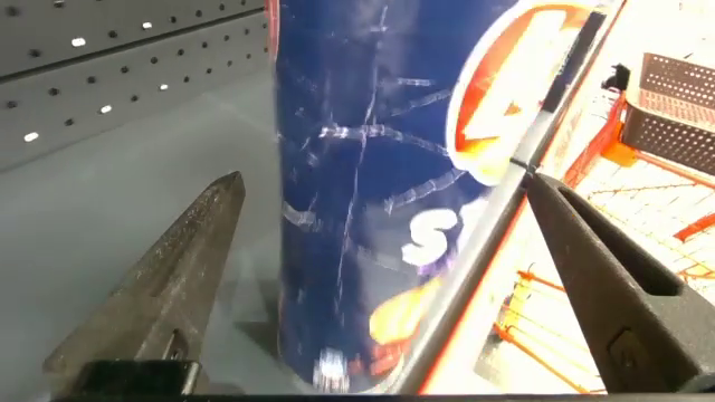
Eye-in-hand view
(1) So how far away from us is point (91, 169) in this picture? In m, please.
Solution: 0.206m
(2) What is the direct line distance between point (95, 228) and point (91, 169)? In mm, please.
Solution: 43mm
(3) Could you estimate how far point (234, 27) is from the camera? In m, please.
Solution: 0.264m
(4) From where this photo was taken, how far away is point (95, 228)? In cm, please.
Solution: 18.3cm
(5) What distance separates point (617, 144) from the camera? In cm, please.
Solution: 62.6cm
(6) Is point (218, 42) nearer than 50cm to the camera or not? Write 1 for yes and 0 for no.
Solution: 1
